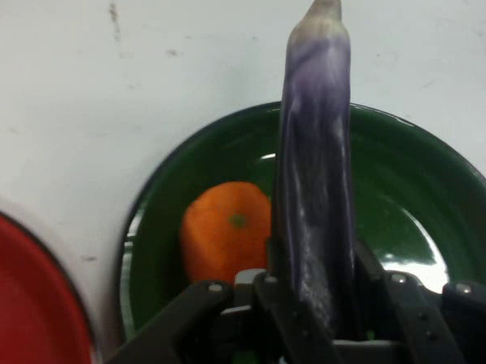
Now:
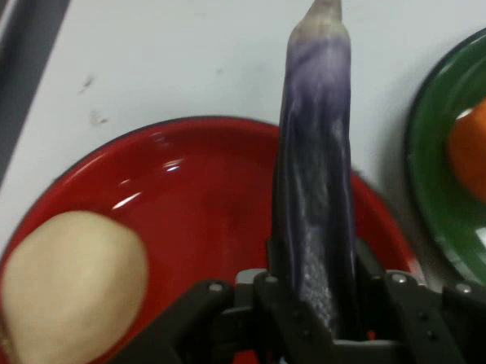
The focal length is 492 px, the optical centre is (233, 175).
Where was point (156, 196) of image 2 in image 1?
out of view
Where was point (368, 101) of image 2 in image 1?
[119, 183]
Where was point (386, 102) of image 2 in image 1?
[138, 185]
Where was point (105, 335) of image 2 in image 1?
out of view
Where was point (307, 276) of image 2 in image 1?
moved
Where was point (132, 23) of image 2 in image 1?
out of view
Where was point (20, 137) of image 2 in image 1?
out of view
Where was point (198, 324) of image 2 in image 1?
on the gripper
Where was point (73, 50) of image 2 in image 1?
out of view
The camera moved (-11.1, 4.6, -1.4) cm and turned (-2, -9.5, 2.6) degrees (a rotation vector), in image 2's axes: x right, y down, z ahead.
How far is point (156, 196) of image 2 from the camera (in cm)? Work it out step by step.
In image 1: out of view, so can't triangulate
Estimated depth ~ 32.5 cm
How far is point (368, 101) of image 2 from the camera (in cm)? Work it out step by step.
In image 1: (119, 183)
Lens distortion: small
Corrected for the turn = (119, 183) rotated by (2, 9.5, -2.6) degrees = (203, 169)
Disparity in x = 203 - 368 = -165 px
Pixels from centre = 203 - 233 = -30 px
Depth = (focal length * move right - pixels from centre * move ahead) / disparity = (492 * (-11.1) - (-30) * (-1.4)) / (-165) = (-5461.2 - 42) / (-165) = -5503.2 / (-165) = 33.4 cm
